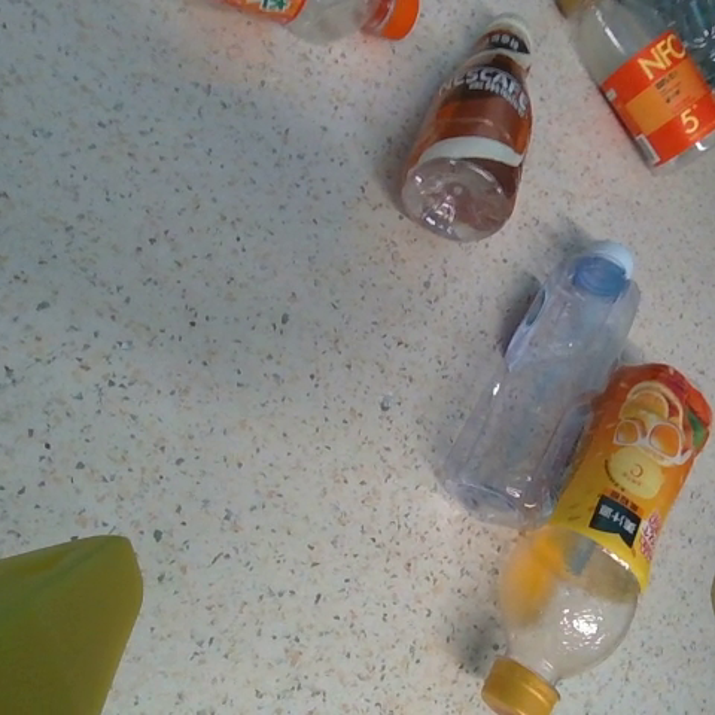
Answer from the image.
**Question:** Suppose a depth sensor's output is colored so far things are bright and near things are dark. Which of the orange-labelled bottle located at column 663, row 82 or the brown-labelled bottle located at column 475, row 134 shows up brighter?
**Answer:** The orange-labelled bottle.

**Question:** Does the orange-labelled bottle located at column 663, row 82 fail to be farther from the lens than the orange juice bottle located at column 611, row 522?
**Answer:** No.

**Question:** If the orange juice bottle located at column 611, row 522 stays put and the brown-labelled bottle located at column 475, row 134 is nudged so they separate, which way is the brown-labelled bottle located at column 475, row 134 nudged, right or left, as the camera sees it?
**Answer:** Left.

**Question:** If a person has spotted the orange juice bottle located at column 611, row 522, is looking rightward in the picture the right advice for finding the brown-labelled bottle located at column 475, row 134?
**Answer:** No.

